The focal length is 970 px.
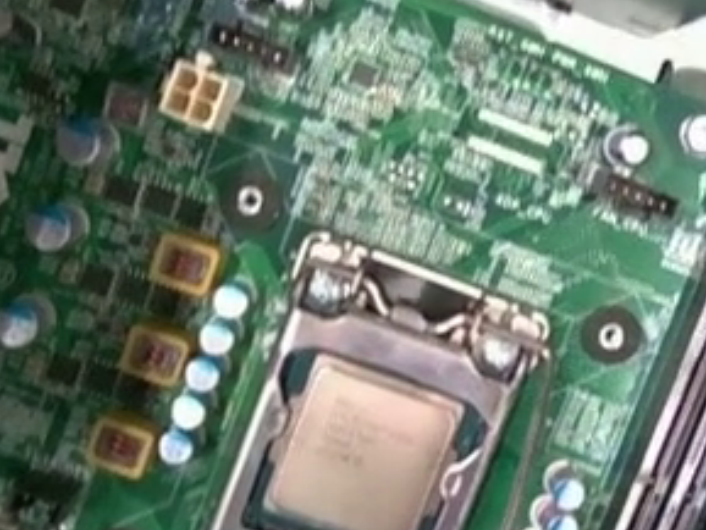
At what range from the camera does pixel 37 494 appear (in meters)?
0.198

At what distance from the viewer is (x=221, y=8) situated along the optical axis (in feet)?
0.611

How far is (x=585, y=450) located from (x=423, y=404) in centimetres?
3.6

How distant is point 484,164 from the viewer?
18.7cm

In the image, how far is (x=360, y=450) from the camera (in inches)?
7.40

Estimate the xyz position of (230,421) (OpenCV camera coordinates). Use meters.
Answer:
(-0.023, 0.030, 0.194)

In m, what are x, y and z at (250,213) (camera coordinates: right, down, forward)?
(-0.019, -0.010, 0.191)

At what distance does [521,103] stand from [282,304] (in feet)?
0.199

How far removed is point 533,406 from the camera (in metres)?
0.191

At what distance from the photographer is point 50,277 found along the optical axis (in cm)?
19.5

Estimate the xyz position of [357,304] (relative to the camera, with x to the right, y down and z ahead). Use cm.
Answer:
(0.1, 0.7, 18.7)

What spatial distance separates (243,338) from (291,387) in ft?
0.045

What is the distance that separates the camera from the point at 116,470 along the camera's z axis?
0.623 ft

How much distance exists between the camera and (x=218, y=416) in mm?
194

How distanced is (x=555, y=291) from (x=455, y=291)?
0.020 metres

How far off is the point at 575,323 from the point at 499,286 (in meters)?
0.017

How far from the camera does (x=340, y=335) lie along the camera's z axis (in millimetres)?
185
